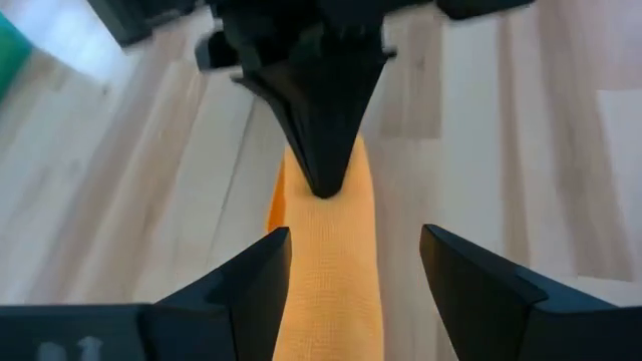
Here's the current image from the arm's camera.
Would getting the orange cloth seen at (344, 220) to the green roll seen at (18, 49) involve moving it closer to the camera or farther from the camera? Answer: Farther.
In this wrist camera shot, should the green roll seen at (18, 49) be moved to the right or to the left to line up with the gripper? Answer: Right.
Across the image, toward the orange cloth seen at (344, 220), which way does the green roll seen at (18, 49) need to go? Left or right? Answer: Right.
